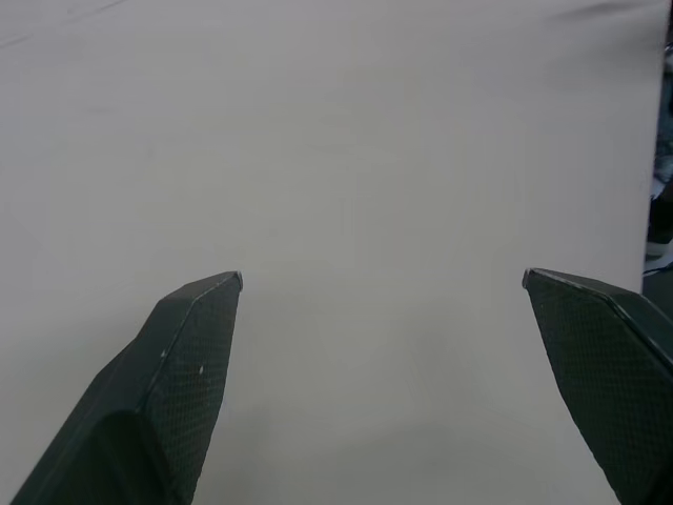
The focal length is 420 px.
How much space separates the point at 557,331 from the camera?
0.09m

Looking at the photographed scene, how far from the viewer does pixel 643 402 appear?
6.3 cm

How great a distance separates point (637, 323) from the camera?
6.6 centimetres

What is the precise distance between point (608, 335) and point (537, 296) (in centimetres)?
2.5

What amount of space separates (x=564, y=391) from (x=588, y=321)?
0.058 feet

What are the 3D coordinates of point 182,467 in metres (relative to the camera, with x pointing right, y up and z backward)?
(-0.024, -0.033, -0.064)

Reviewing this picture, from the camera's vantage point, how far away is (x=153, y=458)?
58mm

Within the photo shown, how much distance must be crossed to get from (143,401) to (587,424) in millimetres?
76

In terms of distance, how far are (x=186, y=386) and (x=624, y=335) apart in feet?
0.23

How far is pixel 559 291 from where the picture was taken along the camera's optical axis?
86mm

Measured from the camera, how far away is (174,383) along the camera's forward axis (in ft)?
0.21

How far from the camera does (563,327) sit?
85 mm

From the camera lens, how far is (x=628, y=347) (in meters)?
0.07

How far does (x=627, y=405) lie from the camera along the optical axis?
0.216ft

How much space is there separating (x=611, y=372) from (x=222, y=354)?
71 mm

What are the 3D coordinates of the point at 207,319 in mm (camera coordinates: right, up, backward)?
(-24, -12, -78)

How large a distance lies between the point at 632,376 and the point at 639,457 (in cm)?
1.2

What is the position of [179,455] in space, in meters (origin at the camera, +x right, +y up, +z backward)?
(-0.024, -0.031, -0.064)
